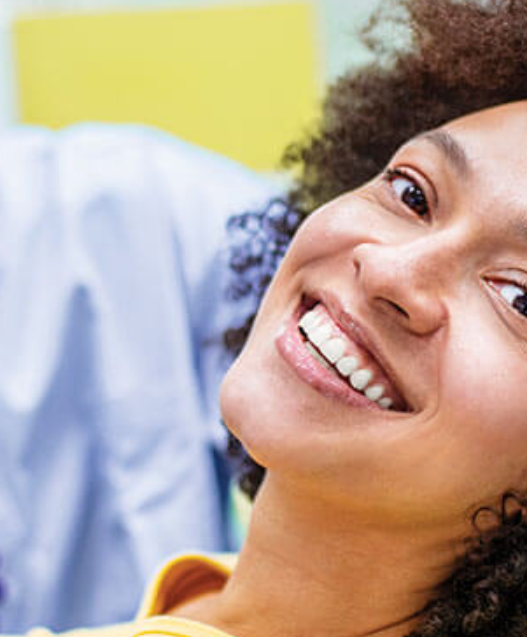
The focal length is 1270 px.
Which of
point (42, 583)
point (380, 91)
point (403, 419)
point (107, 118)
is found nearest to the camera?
point (403, 419)

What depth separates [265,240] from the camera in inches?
49.5

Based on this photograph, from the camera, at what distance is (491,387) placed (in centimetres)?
85

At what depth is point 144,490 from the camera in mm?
1467

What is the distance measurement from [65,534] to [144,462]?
0.12 meters

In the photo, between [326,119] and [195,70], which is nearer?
[326,119]

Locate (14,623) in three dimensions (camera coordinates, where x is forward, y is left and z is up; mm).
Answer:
(1423, 281, -345)

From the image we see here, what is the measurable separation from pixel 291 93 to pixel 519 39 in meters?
1.32

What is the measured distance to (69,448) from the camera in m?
1.49

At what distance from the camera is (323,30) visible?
252 cm

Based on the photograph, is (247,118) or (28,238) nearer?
(28,238)

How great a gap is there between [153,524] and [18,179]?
0.48 meters

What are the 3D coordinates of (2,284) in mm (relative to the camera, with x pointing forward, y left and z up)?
(1499, 311, 41)

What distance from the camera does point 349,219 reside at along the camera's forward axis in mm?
945

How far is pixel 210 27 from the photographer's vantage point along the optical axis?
227cm

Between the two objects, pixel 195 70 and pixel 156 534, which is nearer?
pixel 156 534

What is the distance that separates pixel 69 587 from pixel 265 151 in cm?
111

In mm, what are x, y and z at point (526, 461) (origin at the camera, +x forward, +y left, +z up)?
(891, -182, -99)

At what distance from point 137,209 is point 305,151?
0.36m

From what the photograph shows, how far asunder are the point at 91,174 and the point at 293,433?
2.64ft

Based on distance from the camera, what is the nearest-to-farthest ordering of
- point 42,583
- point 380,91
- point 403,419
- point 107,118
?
point 403,419 < point 380,91 < point 42,583 < point 107,118

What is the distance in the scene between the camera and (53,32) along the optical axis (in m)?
2.21

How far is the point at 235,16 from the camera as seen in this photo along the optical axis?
2.28m
